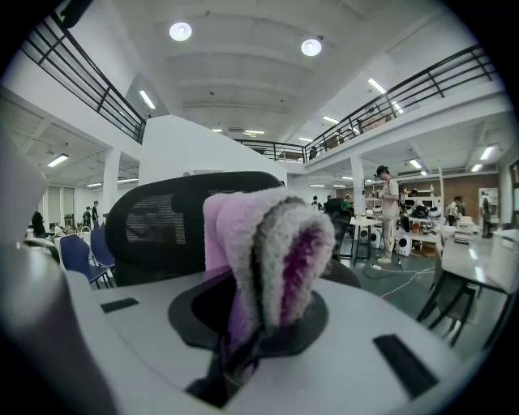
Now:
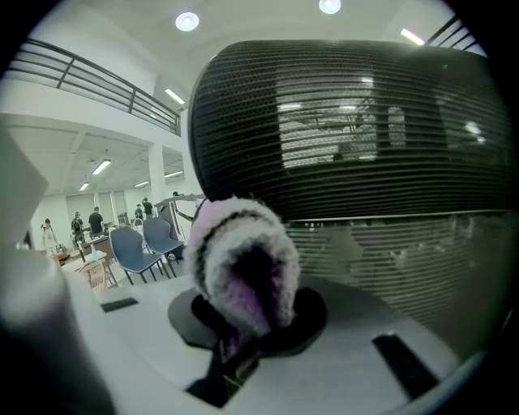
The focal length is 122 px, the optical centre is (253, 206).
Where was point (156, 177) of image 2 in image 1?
[109, 181]
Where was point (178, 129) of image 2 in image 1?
[140, 136]
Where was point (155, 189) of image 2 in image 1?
[106, 193]
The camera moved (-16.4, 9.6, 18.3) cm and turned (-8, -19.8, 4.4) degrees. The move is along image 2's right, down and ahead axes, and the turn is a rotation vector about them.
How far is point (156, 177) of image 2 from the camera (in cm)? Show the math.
Same point in image 1: (109, 181)
Lens distortion: too large to triangulate
Estimated depth: about 212.4 cm
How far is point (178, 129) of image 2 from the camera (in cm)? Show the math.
Same point in image 1: (140, 136)
Lens distortion: too large to triangulate
Estimated depth: about 286.4 cm
